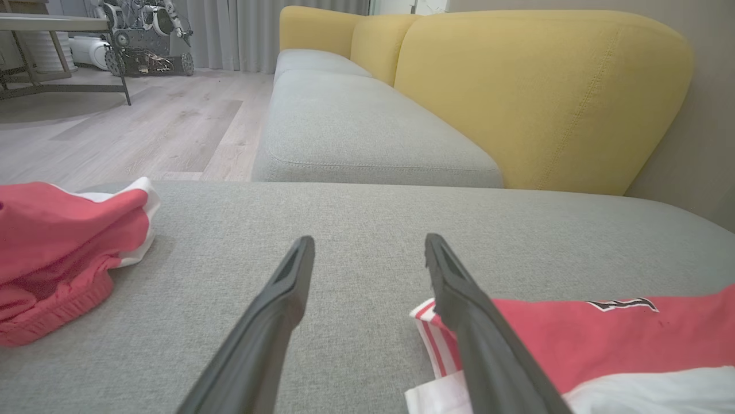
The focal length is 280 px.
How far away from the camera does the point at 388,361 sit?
179 millimetres

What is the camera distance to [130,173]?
103.6 cm

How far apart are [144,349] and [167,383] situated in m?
0.030

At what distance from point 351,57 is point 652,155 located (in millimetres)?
2333

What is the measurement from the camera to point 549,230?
337 millimetres

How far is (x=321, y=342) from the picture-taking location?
18.4 centimetres

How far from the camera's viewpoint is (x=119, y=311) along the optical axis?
18.6 centimetres

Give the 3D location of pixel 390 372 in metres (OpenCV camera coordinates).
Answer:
(0.014, 0.096, 0.174)

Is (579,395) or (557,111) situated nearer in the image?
(579,395)

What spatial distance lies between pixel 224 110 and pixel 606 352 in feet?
7.097

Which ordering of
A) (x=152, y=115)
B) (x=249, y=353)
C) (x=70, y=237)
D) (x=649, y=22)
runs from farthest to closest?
(x=152, y=115) → (x=649, y=22) → (x=70, y=237) → (x=249, y=353)

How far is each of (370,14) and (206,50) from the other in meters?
1.834

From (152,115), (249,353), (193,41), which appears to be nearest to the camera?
(249,353)

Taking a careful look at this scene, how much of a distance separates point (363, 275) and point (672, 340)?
0.241m

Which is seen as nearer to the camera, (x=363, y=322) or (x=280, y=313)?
(x=280, y=313)

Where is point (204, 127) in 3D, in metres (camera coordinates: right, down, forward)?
(-0.912, -0.512, 1.542)

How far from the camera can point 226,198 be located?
1.074 feet

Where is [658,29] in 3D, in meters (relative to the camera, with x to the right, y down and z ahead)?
(0.565, -0.370, 0.504)

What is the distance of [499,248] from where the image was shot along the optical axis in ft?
0.953

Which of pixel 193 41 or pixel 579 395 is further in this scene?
pixel 193 41

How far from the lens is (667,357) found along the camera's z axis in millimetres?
185

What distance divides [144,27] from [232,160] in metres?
2.348

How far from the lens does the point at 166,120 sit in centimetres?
155.0
